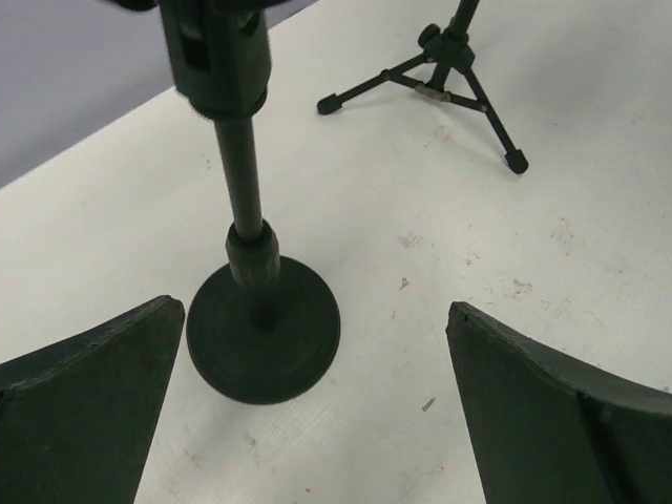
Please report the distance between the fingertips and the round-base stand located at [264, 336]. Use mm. About 175 mm.
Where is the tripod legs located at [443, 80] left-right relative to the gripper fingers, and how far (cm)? 10.7 cm right.
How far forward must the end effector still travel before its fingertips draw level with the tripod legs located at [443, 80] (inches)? About 12.1 in.
